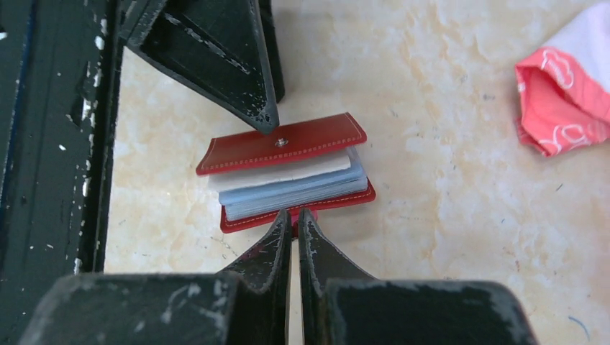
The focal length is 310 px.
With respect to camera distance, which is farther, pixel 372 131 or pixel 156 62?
pixel 372 131

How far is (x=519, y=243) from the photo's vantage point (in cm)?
24.0

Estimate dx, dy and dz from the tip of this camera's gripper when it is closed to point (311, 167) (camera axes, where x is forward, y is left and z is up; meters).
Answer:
(0.050, -0.008, 0.025)

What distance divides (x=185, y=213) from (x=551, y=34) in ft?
1.13

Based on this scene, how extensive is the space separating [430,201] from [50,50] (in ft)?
1.12

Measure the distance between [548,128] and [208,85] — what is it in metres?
0.25

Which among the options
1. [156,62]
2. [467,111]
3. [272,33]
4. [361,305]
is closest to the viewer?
[361,305]

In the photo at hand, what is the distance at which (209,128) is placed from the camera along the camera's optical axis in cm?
25.5

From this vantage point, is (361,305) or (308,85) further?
(308,85)

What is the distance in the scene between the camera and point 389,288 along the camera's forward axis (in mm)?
33

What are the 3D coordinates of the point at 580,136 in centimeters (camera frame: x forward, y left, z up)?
(24.0, -21.6, 3.0)

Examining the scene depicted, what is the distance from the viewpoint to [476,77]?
0.26 metres

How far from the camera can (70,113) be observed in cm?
25.5

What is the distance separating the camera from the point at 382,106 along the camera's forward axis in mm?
258

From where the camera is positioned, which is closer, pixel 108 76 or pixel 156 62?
pixel 156 62

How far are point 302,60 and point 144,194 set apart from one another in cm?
17.0

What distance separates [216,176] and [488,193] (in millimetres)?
209

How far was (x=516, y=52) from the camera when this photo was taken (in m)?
0.27

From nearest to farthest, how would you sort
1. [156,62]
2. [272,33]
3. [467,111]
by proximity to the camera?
[156,62]
[272,33]
[467,111]

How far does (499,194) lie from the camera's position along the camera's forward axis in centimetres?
24.6

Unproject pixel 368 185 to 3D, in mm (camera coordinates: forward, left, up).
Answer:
(217, -44, -7)

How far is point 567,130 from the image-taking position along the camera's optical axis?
240mm

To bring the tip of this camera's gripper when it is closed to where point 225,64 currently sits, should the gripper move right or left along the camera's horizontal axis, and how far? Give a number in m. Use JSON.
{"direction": "left", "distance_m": 0.037}

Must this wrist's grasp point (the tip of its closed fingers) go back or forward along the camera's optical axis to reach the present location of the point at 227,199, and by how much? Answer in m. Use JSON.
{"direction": "forward", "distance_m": 0.051}

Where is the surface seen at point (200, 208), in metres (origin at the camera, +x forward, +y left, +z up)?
(0.245, 0.083, -0.027)

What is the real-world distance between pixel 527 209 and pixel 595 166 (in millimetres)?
69

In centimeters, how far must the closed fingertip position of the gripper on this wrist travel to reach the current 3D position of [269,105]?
6.5
